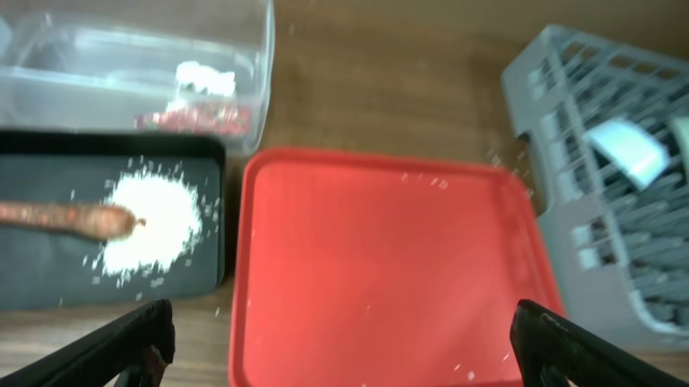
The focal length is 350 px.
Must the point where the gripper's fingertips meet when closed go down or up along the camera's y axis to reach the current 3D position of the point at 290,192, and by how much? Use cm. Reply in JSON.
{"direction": "up", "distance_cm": 3.6}

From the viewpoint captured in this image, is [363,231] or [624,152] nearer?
[363,231]

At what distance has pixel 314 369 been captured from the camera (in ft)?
1.18

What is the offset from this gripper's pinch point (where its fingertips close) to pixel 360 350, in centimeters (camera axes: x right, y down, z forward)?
(1.8, 13.5, 28.1)

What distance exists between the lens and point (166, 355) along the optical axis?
92 millimetres

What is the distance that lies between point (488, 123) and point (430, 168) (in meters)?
0.17

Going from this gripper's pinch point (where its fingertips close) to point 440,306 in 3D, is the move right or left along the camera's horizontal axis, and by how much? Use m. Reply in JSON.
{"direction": "right", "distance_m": 0.117}

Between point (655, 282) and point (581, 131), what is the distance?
228 mm

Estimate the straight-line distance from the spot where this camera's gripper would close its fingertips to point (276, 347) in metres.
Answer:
0.30

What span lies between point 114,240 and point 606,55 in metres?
0.81

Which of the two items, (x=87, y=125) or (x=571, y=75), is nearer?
(x=87, y=125)

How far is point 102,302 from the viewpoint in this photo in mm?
340

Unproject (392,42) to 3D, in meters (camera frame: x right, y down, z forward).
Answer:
(0.085, -0.273, 0.622)

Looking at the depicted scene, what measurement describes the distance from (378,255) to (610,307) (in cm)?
27.2

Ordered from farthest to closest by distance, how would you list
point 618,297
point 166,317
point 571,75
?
point 571,75, point 618,297, point 166,317

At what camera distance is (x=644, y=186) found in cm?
48.6

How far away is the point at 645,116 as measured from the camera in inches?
24.79

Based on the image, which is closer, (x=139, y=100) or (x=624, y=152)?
(x=139, y=100)

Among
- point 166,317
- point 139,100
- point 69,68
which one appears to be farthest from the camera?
point 69,68

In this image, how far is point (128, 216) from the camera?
0.35 metres

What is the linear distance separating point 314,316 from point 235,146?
23.0 cm

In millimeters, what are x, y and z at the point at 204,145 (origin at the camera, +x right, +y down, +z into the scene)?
(-167, -59, 415)

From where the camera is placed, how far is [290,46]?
558mm

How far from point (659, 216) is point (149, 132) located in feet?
2.33

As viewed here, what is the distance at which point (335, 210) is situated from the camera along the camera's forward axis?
44.3 cm

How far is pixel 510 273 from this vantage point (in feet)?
1.52

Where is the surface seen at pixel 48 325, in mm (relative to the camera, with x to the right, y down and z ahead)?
(-277, 122, 323)
